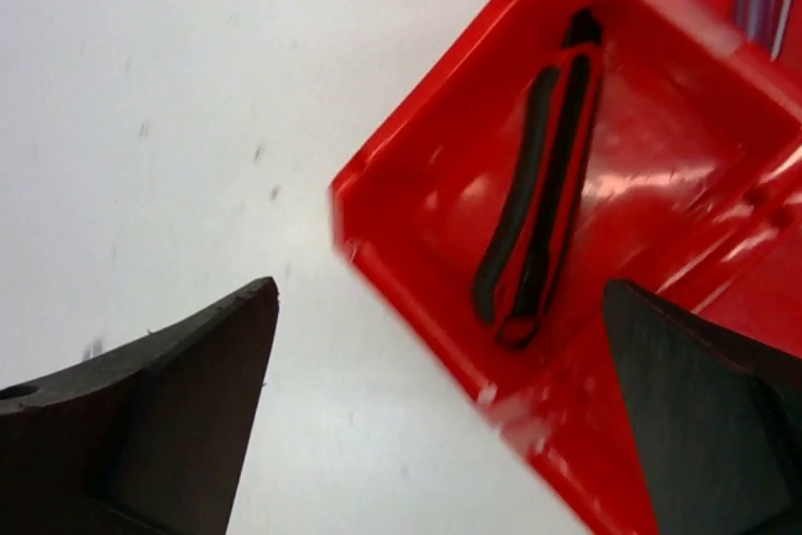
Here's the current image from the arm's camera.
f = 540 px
left/right shift for the red tray near (732, 217) (inches; count right as positive) = 4.1
the red tray near (732, 217) depth estimate (inches) = 7.5
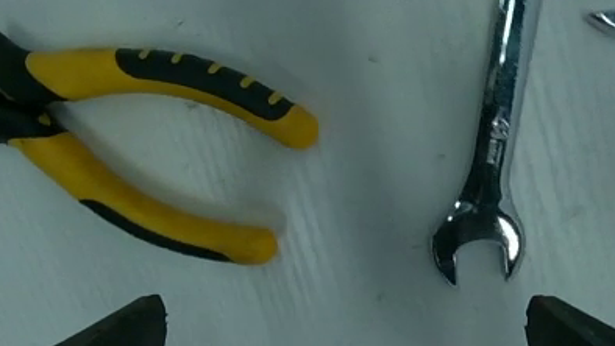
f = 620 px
left/right shift for the pliers near (5, 86) (inches; count right as positive) = -3.7
the pliers near (5, 86) depth estimate (inches) = 6.7
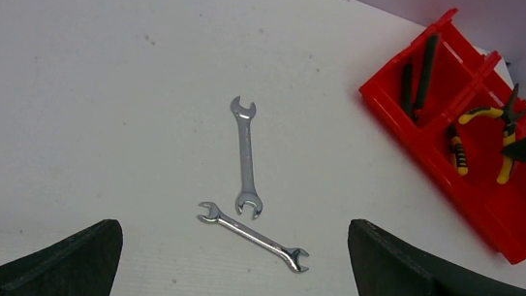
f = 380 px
left/right shift for the silver wrench near (290, 255) (inches; use signs: + is right) = 2.2
the silver wrench near (290, 255) depth estimate (inches) = 17.6
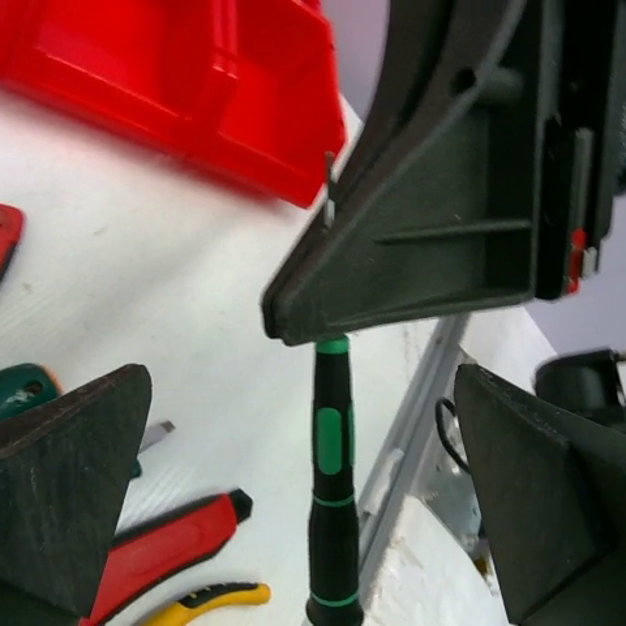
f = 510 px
left/right shift for the black-green screwdriver near (333, 605) (inches; positive means right) = 0.4
the black-green screwdriver near (333, 605) depth estimate (inches) = 5.8
